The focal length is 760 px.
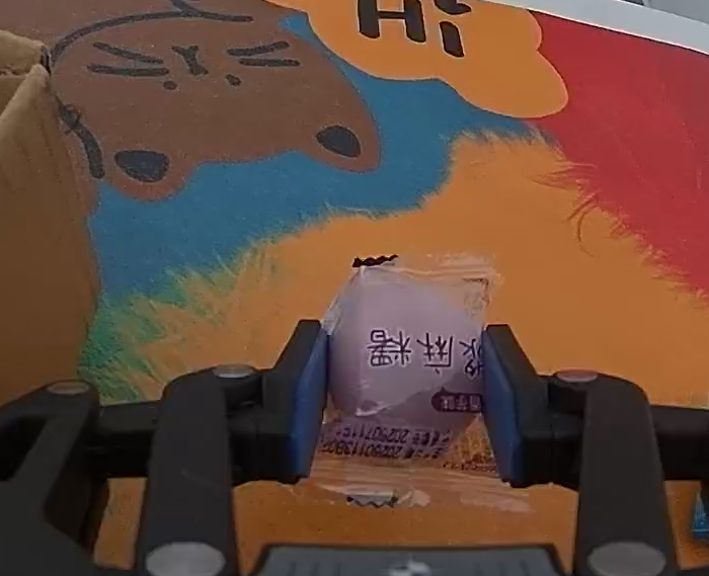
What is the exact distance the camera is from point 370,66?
30.1 cm

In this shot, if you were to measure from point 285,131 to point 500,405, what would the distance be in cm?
17.6

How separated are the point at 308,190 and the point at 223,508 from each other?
0.190 m

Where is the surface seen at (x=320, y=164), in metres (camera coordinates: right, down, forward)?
(-0.012, -0.043, 0.264)

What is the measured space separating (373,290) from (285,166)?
13.0 centimetres

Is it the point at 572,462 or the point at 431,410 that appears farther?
the point at 431,410

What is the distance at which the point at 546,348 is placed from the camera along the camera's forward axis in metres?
0.238

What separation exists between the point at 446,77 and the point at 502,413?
219 millimetres

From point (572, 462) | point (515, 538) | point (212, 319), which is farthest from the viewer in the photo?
point (212, 319)

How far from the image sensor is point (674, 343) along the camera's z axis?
0.249 metres

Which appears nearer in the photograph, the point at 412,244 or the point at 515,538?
the point at 515,538

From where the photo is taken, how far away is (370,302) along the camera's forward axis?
0.461 ft

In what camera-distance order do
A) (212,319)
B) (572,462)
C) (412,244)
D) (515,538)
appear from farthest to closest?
(412,244) > (212,319) > (515,538) > (572,462)

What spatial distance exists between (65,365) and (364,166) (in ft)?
0.466

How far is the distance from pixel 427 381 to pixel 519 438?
35mm

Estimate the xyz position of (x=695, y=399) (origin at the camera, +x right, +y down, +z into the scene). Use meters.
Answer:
(0.114, 0.041, 0.236)

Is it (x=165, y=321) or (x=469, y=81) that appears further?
(x=469, y=81)

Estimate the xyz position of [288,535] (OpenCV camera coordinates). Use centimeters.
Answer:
(-1.8, 6.5, 18.9)

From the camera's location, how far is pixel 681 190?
29.7cm

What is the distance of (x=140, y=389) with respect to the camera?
8.01 inches

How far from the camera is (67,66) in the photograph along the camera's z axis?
0.874 feet

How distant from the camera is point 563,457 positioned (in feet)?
0.340

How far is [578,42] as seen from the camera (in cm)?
34.5
